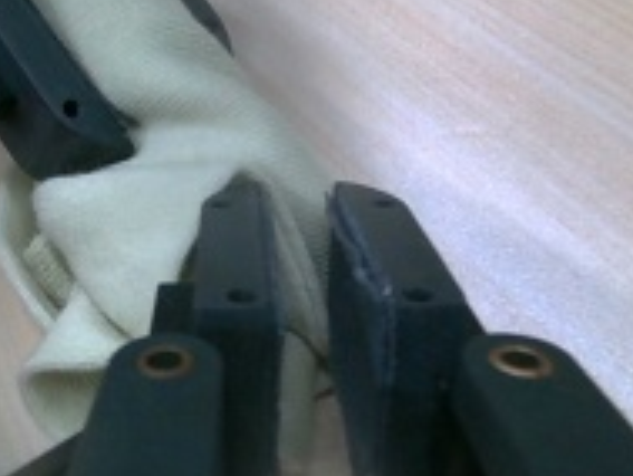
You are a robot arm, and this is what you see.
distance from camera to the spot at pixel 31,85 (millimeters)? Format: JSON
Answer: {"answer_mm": 105}
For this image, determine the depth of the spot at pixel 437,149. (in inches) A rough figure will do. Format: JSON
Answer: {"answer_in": 5}
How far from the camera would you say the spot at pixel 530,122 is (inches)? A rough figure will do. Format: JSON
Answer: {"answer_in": 5}
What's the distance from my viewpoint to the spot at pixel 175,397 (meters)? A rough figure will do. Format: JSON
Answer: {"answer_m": 0.06}
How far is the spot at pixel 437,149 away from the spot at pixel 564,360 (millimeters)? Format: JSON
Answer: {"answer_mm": 66}
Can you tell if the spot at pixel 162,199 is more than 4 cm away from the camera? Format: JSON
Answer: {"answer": true}
